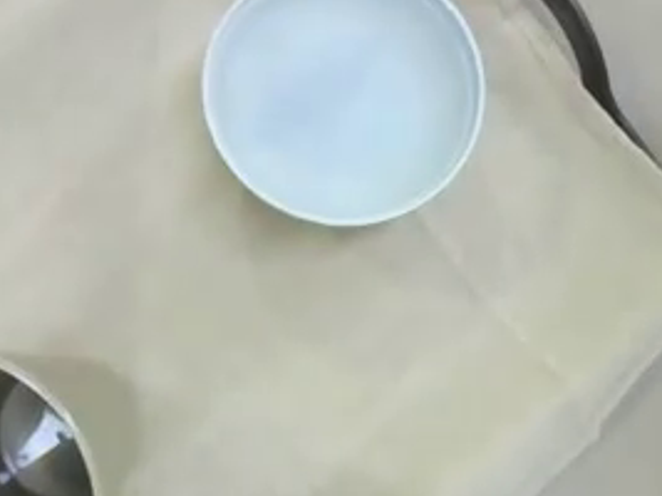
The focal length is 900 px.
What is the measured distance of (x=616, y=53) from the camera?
43.5cm

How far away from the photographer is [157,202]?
0.401 m

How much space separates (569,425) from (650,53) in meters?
0.196

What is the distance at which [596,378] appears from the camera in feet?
1.333

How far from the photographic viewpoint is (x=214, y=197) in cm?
40.4

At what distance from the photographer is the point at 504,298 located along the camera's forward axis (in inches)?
16.18

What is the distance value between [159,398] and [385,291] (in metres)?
0.112

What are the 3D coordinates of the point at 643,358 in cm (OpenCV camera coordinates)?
(15.2, 5.2, 41.8)

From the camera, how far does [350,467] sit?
0.398m

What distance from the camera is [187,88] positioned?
407 millimetres

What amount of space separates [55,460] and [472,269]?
0.688 feet

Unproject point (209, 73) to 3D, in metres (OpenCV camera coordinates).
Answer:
(-0.051, -0.073, 0.368)

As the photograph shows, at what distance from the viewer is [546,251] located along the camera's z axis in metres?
0.415

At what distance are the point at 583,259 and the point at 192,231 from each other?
182 mm

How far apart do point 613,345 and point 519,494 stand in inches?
3.33

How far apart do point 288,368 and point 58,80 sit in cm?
17.0

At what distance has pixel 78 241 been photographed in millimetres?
397

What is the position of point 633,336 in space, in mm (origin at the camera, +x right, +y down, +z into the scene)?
(143, 40, 409)
